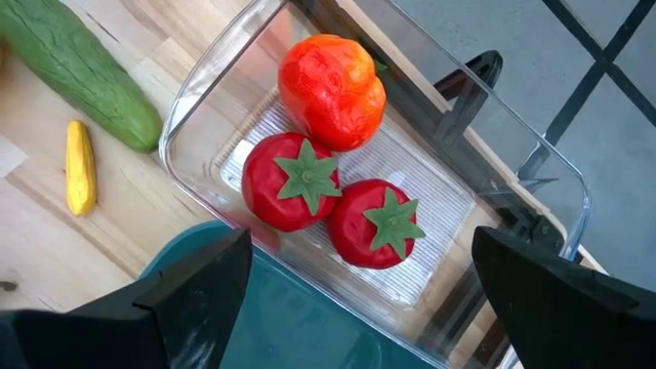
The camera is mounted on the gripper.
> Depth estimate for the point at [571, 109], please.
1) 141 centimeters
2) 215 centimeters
1
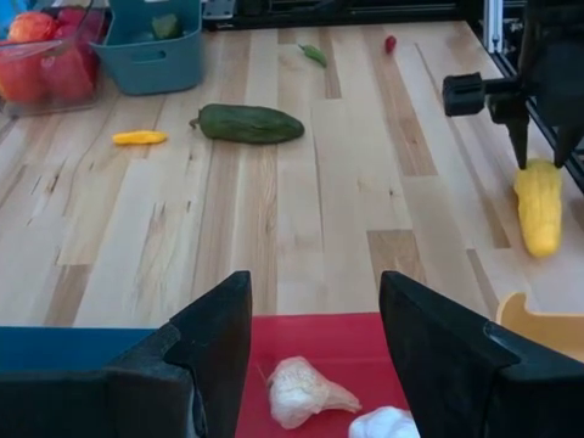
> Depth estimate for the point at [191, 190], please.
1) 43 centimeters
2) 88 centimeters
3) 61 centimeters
1
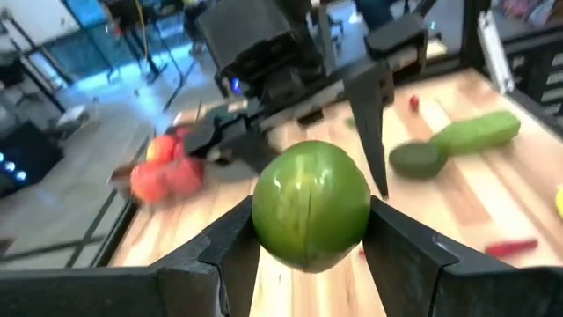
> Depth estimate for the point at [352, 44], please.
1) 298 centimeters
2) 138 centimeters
1
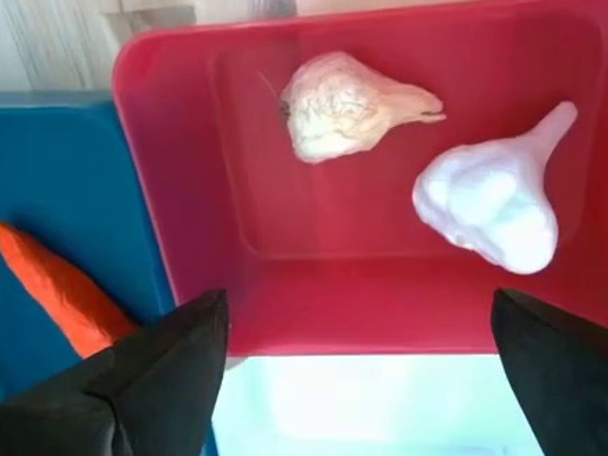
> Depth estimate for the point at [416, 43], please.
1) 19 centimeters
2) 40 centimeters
1
